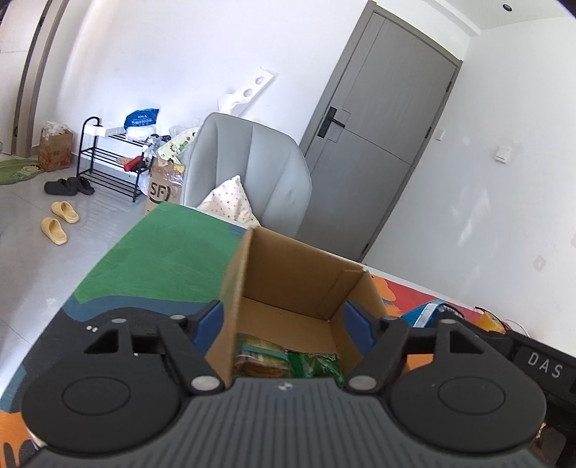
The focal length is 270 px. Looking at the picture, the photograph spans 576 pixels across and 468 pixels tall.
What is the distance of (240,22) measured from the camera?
1.362 metres

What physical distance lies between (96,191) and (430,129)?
256.2cm

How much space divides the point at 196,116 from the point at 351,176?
1.206m

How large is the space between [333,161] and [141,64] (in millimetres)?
1642

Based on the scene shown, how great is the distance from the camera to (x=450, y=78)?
4.887 ft

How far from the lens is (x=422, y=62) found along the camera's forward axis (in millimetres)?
1459

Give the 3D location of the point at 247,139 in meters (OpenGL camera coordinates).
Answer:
(-0.126, 0.342, -0.850)

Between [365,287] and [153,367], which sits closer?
[153,367]

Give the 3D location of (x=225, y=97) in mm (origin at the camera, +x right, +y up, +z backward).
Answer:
(-385, 939, -1552)

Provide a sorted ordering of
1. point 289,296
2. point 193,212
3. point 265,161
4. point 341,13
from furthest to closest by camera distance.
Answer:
1. point 341,13
2. point 265,161
3. point 193,212
4. point 289,296

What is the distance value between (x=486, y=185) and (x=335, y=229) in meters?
1.209

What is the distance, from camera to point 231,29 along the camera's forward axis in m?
1.389

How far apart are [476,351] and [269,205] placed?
0.907 metres

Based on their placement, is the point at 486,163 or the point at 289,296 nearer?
the point at 289,296

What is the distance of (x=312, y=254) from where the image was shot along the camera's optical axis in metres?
0.307

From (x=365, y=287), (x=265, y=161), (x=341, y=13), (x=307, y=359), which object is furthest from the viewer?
(x=341, y=13)

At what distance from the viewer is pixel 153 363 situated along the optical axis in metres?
0.063

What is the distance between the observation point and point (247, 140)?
0.851 meters

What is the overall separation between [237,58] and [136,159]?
3.264 feet

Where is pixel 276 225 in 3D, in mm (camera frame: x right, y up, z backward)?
(-30, 56, -961)

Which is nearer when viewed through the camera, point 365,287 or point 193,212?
point 365,287

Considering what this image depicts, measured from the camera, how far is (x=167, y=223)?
0.414 meters

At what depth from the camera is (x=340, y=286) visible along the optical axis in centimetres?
32.6
